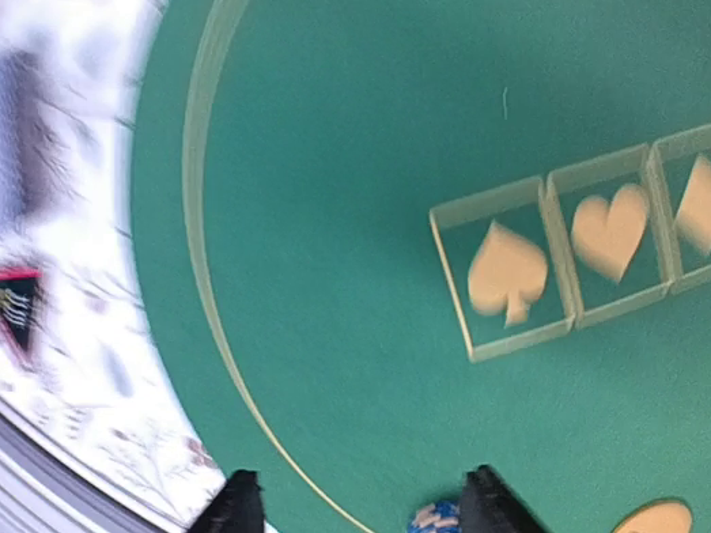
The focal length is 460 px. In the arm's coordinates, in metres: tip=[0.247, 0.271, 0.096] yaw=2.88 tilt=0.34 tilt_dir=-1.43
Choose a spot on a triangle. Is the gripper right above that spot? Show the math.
Triangle: pixel (10, 290)
Going straight down, the gripper lands at: (389, 359)
Error right in the picture: about -0.201 m
Error up in the picture: about 0.023 m
Picture right, in the arm's axes = (cos(yaw), sin(yaw)) = (cos(2.88), sin(2.88)) = (-0.966, 0.259)
Picture up, in the arm's axes = (-sin(yaw), cos(yaw)) = (-0.259, -0.966)
Move = error right * picture right + error up * picture up = -0.201 * (-0.966, 0.259) + 0.023 * (-0.259, -0.966) = (0.188, -0.074) m
New position = tip + move = (0.247, 0.271) + (0.188, -0.074) = (0.435, 0.197) m
Length of the move = sqrt(0.188^2 + (-0.074)^2) = 0.202 m
Lined up (within 0.02 m)? 0.202 >= 0.02, so no
